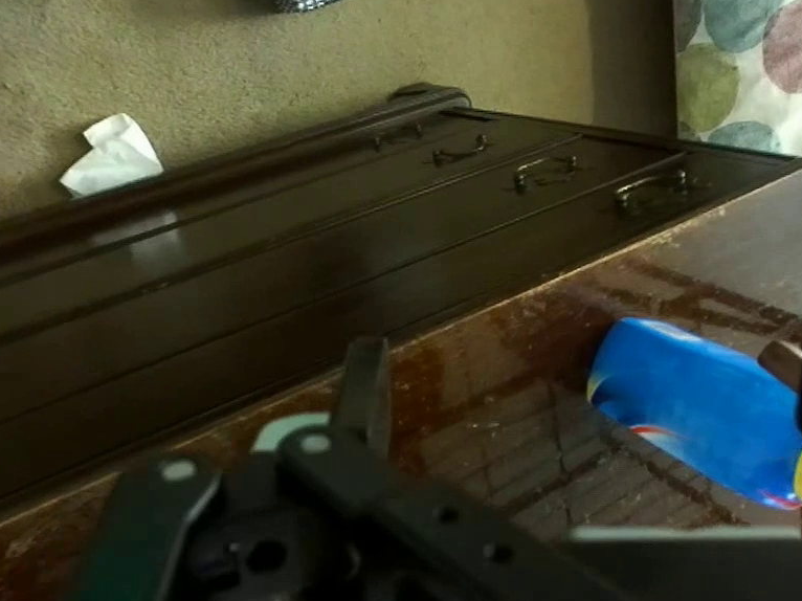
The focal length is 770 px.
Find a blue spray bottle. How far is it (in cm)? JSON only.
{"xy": [700, 412], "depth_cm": 45.1}
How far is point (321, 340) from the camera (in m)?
0.511
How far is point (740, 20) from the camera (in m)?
1.249
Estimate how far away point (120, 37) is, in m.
1.081
